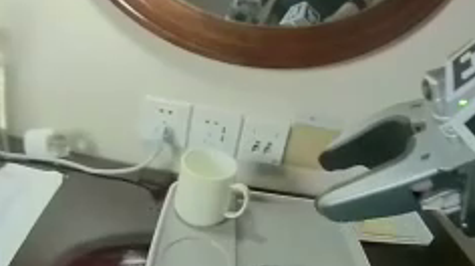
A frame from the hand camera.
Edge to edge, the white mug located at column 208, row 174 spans 9.8 cm.
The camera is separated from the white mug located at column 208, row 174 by 44.6 cm.
